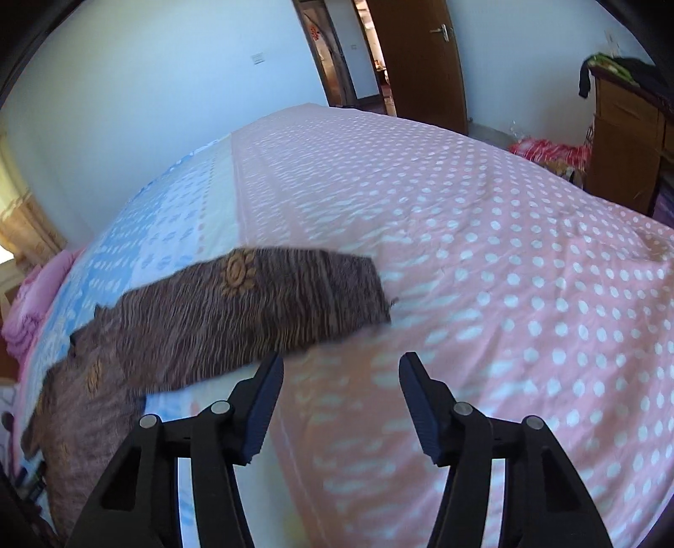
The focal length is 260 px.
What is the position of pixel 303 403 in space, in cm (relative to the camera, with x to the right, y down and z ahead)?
(-2.1, 6.6, 13.8)

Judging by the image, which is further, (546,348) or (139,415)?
(139,415)

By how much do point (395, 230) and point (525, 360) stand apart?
14.3 cm

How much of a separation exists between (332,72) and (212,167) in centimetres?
335.6

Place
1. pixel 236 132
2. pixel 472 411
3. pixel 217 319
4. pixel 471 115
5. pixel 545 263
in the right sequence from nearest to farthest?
1. pixel 472 411
2. pixel 545 263
3. pixel 217 319
4. pixel 236 132
5. pixel 471 115

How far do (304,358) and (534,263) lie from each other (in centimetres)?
17.5

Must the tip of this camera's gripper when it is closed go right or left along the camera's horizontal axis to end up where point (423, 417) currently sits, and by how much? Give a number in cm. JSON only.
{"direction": "right", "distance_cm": 2.6}

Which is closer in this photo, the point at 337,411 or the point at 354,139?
the point at 337,411

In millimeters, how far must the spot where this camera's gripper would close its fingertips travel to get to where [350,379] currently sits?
19

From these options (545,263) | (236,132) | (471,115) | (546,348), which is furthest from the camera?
(471,115)

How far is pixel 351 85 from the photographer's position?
2.843 metres

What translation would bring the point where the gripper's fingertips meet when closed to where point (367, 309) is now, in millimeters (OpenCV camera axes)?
(16, -25, 30)

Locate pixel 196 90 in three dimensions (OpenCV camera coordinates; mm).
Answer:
(-1078, -1500, 1266)

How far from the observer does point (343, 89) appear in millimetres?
2828

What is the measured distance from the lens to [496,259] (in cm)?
15.9

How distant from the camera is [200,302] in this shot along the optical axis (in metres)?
0.220

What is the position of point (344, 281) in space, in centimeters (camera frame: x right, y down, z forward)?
(0.3, -0.6, 17.0)

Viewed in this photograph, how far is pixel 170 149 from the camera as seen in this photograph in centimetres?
146.5

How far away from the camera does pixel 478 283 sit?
15.3 centimetres

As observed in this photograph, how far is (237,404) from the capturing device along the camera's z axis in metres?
0.071

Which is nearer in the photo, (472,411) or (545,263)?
(472,411)

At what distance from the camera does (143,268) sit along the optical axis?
32.4 cm

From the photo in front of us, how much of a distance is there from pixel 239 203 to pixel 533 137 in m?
1.808

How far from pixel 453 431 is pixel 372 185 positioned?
26.1cm

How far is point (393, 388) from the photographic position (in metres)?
0.130

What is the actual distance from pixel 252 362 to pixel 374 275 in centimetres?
10.2

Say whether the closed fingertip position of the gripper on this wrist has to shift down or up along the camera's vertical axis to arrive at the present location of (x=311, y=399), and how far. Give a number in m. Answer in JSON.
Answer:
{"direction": "down", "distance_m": 0.026}
